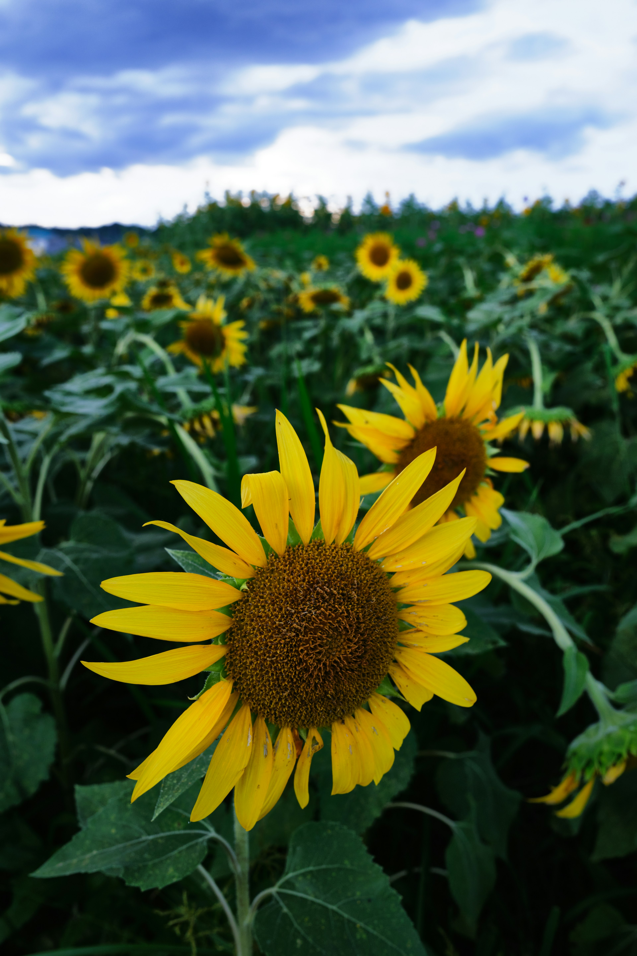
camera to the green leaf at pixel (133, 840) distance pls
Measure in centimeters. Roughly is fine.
35 cm
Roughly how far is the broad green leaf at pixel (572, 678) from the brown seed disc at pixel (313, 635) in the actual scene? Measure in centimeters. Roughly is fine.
18 cm
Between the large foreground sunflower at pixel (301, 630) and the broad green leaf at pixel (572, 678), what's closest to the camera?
the large foreground sunflower
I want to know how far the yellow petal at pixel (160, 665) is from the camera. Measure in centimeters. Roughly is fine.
29 cm
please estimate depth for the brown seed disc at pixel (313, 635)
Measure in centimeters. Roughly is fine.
30 cm
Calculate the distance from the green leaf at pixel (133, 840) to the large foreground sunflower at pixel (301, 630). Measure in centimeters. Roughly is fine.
15 cm
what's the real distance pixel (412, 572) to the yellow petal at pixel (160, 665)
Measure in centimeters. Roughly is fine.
12 cm
